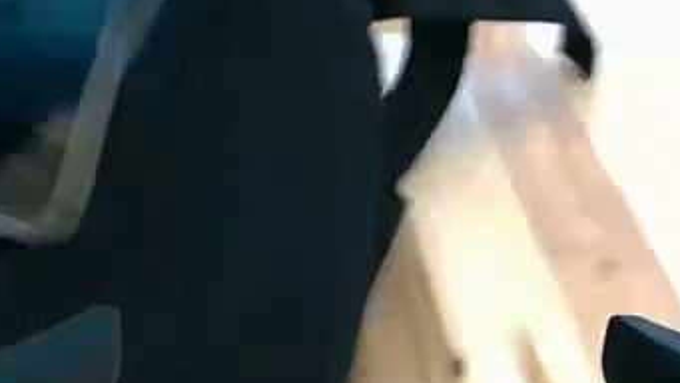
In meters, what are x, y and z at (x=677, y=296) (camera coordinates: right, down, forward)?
(0.137, 0.043, 0.266)

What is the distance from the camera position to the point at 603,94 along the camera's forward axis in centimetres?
35.3

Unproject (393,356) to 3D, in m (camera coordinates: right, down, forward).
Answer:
(0.023, 0.073, 0.284)

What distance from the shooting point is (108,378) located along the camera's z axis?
9.7 centimetres

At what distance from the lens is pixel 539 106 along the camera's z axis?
36.0 cm

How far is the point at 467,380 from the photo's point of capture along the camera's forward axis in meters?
0.267

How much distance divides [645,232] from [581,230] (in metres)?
0.026

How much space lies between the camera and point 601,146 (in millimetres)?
330

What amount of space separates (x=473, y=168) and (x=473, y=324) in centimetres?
9.3

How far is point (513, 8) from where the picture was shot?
322 millimetres

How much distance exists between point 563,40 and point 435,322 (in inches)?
7.19

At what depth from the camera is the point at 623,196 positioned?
0.306 metres

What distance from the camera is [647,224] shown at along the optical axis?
11.51 inches

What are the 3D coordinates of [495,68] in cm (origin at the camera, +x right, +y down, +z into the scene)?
(9.1, -7.2, 39.1)

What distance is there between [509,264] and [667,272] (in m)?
0.064

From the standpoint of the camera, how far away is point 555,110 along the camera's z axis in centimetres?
35.5

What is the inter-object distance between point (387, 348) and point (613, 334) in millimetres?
188

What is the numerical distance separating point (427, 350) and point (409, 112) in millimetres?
129
